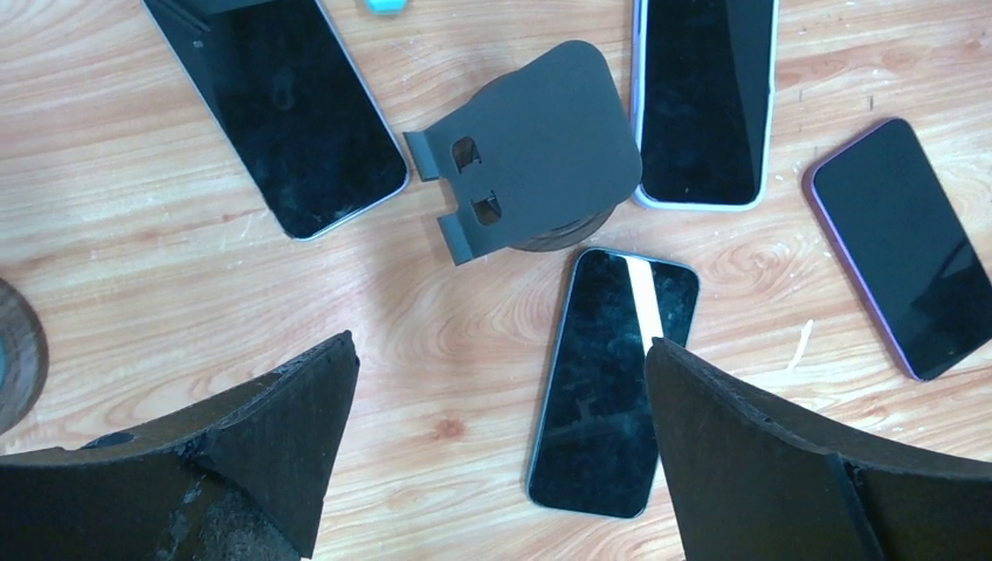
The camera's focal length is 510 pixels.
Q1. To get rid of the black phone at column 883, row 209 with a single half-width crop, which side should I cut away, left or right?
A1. right

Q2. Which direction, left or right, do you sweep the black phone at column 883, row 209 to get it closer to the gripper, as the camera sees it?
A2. left

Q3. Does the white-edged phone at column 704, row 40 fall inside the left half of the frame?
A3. no

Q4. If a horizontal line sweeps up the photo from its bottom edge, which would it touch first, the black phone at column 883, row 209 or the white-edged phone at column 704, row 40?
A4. the black phone

